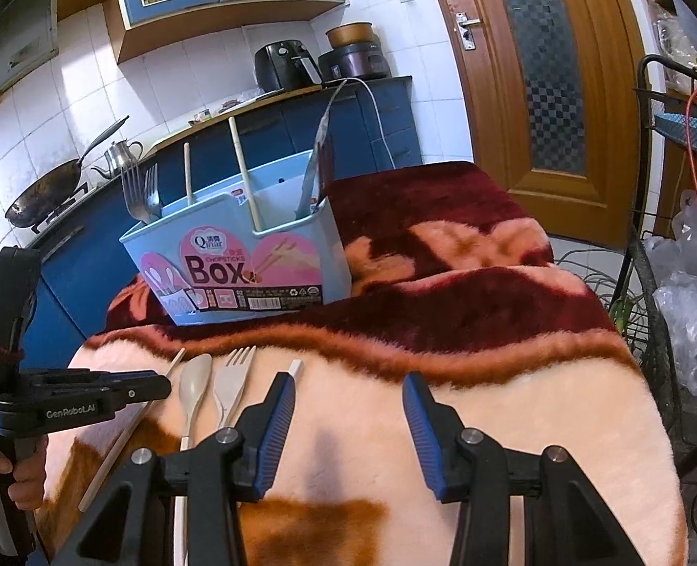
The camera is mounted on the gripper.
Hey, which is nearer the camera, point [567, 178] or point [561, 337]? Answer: Point [561, 337].
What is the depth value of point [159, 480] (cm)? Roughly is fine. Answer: 6 cm.
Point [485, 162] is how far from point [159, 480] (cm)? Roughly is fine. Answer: 144 cm.
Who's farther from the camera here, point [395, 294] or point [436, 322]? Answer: Point [395, 294].
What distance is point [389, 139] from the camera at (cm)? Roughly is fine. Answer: 125 cm.
